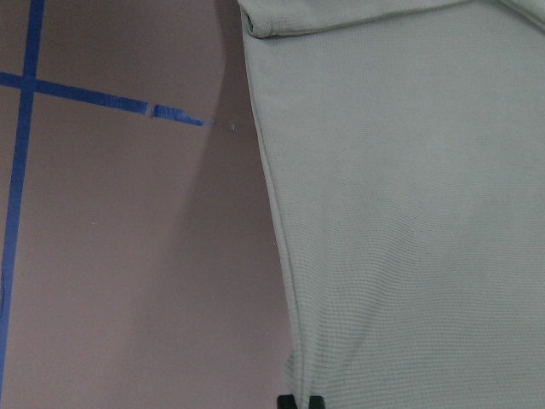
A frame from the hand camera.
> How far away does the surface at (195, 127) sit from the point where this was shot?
323 millimeters
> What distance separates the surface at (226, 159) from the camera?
329 millimeters
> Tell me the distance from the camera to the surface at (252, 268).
350 millimeters
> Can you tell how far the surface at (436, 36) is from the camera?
324 millimeters
